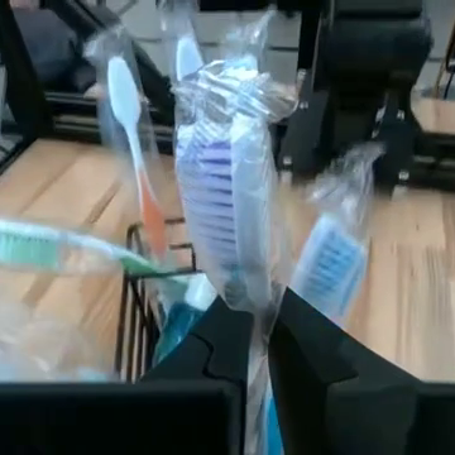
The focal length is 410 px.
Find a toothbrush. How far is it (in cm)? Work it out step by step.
Position in the image: (123, 92)
Opposite edges: (115, 56), (157, 258)
Span in pixels = √((157 − 115)² + (258 − 56)²) = 206 px
Physical span ≈ 10.4 cm
Distance from the camera = focal length × physical span / span in pixels = 410 × 10.4 / 206 = 20.7 cm
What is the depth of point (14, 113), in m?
0.473
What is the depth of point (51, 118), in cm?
49.7
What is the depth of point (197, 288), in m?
0.227
